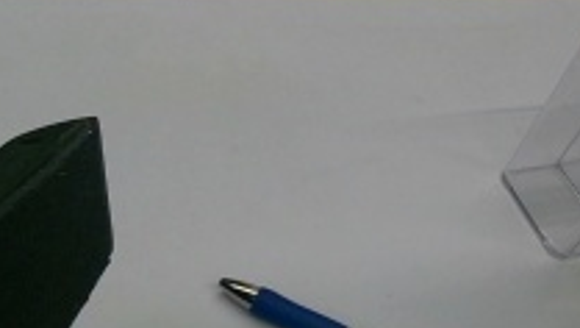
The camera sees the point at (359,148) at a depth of 32.7 cm.
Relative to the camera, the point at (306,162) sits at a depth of 31.4 cm.
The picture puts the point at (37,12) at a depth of 35.6 cm.
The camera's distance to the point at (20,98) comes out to 30.9 cm.
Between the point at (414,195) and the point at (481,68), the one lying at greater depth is the point at (481,68).
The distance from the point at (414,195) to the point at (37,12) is 23.9 cm.
